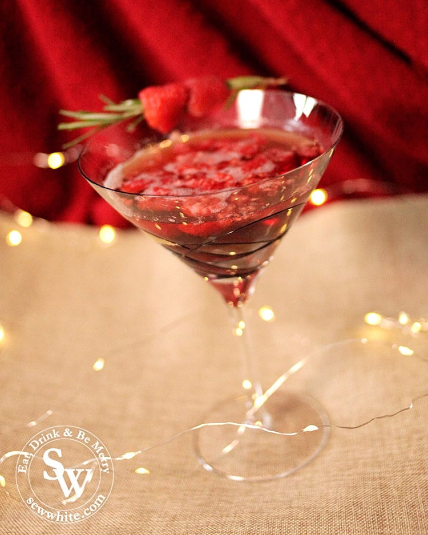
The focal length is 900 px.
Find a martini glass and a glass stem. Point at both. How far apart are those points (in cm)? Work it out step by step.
Martini glass: pixel (235, 260), depth ~ 39.2 cm
Glass stem: pixel (246, 350), depth ~ 44.0 cm
Difference across the image ~ 4.4 cm
Depth difference = 44.0 - 39.2 = 4.8 cm
Straight-line distance = sqrt(difference across the image**2 + depth difference**2) = sqrt(4.4**2 + 4.8**2) = 6.5 cm
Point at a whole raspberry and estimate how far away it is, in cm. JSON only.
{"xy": [164, 105], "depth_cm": 41.9}
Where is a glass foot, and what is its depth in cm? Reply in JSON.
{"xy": [262, 437], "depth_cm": 43.4}
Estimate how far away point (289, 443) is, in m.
0.426
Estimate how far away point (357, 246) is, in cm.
53.7
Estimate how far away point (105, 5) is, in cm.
53.1
